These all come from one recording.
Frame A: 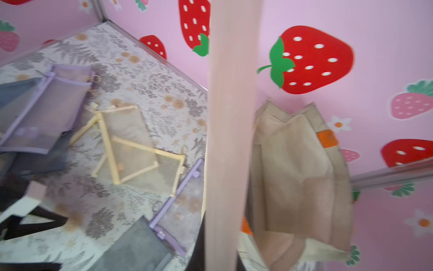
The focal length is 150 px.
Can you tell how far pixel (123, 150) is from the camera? 449 mm
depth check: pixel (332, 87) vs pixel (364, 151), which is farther pixel (364, 151)
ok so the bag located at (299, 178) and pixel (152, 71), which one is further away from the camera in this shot pixel (152, 71)
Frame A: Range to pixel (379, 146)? 424 mm
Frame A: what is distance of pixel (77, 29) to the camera 630 mm
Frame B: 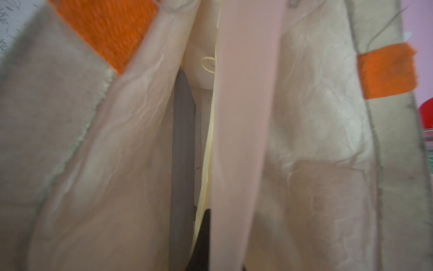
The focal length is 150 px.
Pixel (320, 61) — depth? 149 mm
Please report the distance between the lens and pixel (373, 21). 117 mm
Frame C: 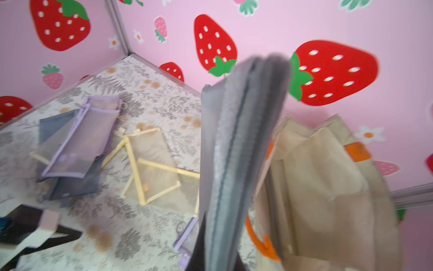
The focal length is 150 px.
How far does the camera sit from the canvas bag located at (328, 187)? 393 mm
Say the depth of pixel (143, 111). 585 mm
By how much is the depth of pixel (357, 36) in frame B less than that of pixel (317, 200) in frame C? 283 mm
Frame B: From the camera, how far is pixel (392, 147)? 136 mm
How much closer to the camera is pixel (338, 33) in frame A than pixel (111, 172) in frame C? 139 mm
